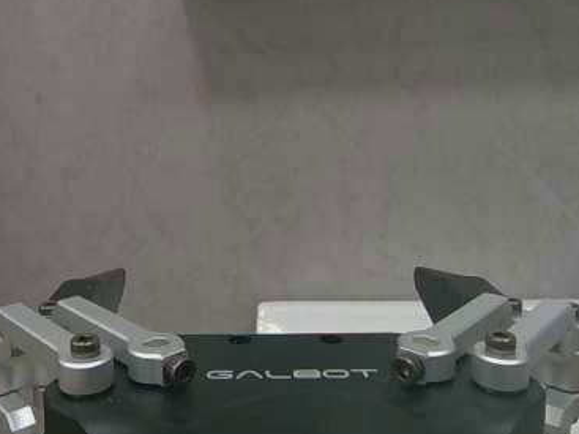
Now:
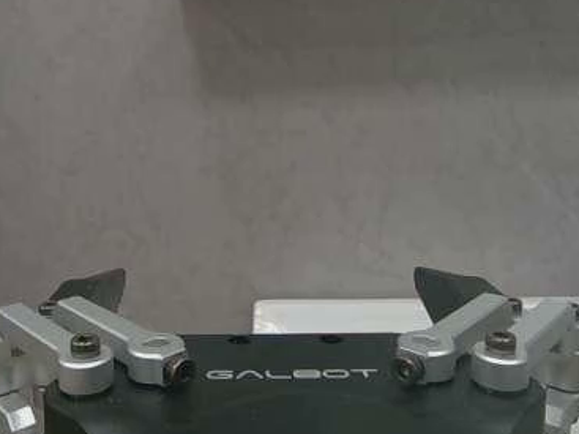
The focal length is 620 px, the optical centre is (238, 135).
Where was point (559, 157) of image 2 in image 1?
[561, 159]
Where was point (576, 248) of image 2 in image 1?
[578, 250]
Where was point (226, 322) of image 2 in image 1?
[227, 323]
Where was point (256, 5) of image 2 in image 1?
[259, 7]
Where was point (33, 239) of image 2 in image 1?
[36, 240]
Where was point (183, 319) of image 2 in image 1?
[184, 319]
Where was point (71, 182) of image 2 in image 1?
[74, 183]
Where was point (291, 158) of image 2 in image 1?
[293, 160]
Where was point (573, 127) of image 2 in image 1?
[575, 129]
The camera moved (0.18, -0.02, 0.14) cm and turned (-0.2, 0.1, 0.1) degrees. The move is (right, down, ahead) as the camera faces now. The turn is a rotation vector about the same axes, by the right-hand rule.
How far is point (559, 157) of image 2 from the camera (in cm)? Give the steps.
Match in image 1: (561, 159)
Lens distortion: small
Corrected for the turn = (561, 159) rotated by (0.2, -0.1, -0.1) degrees = (560, 156)
Disparity in x = 560 - 559 = 1 px, too small to triangulate
Depth by eye ≈ 65.8 cm
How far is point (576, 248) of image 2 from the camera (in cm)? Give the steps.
Match in image 1: (578, 250)
Lens distortion: small
Corrected for the turn = (578, 250) rotated by (0.2, -0.1, -0.1) degrees = (577, 247)
Disparity in x = 577 - 576 = 1 px, too small to triangulate
Depth by eye ≈ 66.8 cm
